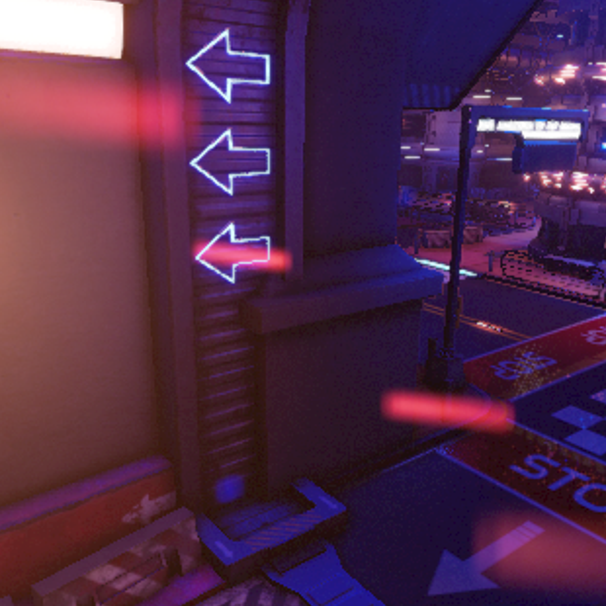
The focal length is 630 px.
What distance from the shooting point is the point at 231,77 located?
31.7 ft

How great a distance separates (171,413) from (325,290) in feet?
11.1

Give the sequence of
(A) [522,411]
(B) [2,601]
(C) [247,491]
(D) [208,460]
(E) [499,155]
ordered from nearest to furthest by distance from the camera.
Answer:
(B) [2,601] < (D) [208,460] < (C) [247,491] < (A) [522,411] < (E) [499,155]

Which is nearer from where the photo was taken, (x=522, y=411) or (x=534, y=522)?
(x=534, y=522)

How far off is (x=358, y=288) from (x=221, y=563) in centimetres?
520

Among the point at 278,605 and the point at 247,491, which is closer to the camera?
the point at 278,605

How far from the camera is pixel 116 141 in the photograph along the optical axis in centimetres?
940

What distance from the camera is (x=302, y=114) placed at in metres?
10.3

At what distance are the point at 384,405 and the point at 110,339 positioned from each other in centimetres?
582

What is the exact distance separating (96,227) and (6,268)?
4.51 feet

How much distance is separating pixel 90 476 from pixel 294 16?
26.1 ft

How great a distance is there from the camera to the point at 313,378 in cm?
1161

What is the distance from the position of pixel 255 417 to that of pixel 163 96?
568 cm

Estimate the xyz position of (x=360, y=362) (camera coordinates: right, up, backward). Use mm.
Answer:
(1161, -1202, -12262)

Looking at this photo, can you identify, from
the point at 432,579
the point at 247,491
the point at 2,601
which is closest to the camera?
the point at 2,601

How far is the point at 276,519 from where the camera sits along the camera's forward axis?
11174mm

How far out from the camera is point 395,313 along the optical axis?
12.5 metres

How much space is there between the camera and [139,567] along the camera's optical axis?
30.7 ft

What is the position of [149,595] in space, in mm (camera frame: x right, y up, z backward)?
(-2302, -4440, -9433)

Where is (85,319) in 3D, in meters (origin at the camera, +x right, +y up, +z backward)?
(-3.30, -0.28, -9.70)

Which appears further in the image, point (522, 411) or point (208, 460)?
point (522, 411)

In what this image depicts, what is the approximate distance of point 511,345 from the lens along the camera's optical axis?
67.5ft

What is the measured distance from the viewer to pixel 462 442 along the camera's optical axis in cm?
1424
